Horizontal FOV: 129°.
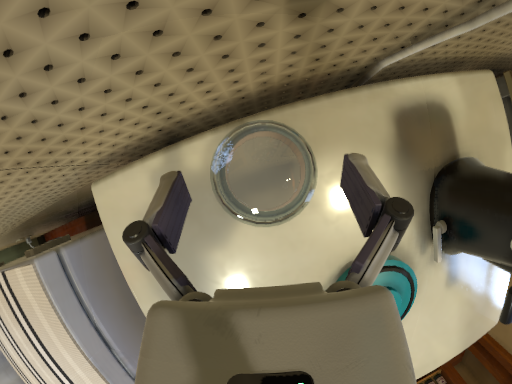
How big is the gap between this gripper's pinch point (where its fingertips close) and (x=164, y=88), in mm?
99

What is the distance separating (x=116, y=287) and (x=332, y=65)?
51.0 cm

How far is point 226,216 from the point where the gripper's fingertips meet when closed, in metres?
0.12

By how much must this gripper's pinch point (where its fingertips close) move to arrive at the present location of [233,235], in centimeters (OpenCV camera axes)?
(-3.0, 5.8, 11.3)

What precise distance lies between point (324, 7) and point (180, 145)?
198 mm

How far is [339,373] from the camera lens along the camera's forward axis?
36mm

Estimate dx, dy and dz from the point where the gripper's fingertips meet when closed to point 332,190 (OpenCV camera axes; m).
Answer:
(0.078, 0.007, 0.101)

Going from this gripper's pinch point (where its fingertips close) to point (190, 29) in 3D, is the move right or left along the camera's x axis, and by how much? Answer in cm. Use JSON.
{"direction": "left", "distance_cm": 3.8}

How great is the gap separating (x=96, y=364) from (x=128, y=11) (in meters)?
0.45

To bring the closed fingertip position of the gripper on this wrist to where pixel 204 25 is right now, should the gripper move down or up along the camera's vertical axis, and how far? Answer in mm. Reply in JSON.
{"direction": "up", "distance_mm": 75}

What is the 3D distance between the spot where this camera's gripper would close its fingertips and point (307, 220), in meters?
0.12

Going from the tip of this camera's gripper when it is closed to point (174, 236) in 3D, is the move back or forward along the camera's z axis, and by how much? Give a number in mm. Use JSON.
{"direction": "back", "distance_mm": 21}

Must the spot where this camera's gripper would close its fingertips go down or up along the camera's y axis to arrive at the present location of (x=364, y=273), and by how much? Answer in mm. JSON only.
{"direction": "down", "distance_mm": 39}

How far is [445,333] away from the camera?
0.26 meters

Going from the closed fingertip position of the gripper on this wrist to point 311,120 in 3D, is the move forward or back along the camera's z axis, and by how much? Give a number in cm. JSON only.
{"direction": "forward", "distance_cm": 9.4}

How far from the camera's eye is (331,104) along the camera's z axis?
226mm

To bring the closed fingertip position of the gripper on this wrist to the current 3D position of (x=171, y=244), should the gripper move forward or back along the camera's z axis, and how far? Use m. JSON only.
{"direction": "back", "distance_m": 0.028}

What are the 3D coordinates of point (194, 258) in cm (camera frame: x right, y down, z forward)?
(-7.3, 7.9, 25.5)

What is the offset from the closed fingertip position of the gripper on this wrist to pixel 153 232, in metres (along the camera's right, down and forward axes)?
(-0.056, 0.030, -0.030)

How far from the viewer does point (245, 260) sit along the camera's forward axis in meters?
0.25
